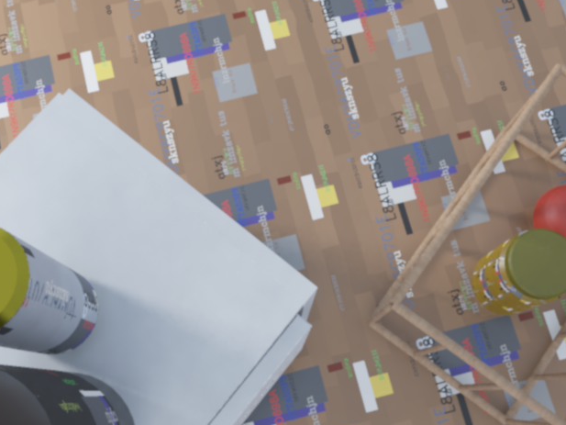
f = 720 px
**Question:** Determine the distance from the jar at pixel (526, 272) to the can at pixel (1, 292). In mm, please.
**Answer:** 448 mm

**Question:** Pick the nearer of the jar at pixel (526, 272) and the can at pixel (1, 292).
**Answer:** the can

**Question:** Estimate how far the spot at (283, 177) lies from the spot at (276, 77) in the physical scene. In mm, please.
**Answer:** 115 mm

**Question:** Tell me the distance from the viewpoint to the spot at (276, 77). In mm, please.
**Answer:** 792 mm

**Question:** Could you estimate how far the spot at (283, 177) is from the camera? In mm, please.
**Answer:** 764 mm

